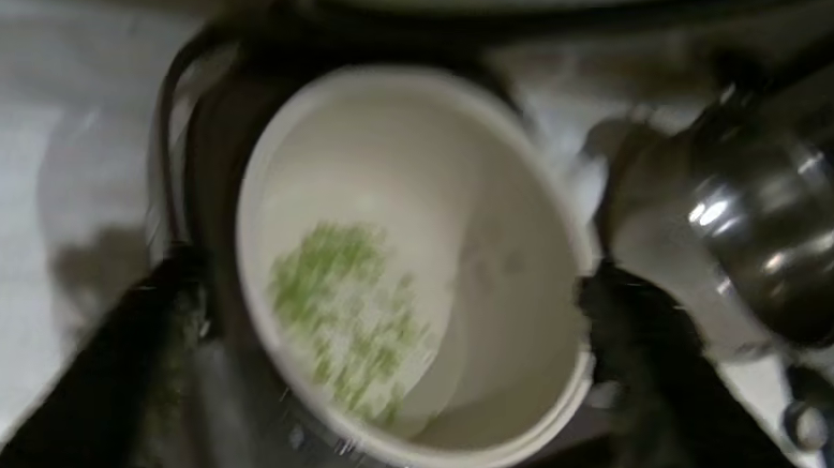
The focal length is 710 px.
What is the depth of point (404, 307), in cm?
48.7
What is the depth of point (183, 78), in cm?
38.0
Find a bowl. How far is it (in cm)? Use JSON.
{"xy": [415, 247], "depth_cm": 48.7}
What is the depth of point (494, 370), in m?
0.442
